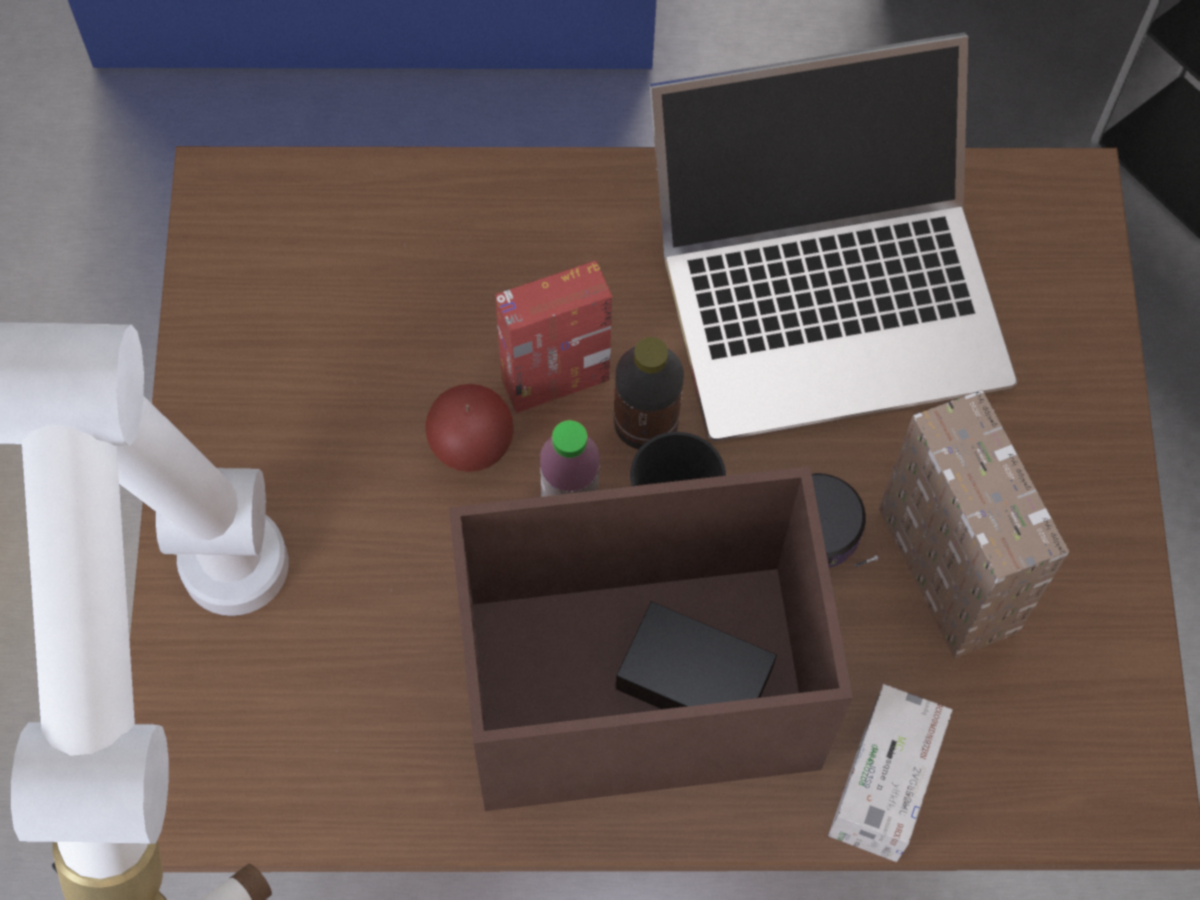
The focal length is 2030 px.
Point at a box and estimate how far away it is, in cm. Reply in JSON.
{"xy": [690, 663], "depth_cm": 179.0}
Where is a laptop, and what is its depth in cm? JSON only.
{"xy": [825, 238], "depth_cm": 200.2}
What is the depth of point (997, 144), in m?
3.14
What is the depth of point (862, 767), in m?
1.73
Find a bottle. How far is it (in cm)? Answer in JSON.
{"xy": [569, 461], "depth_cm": 177.3}
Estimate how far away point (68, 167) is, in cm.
310.5
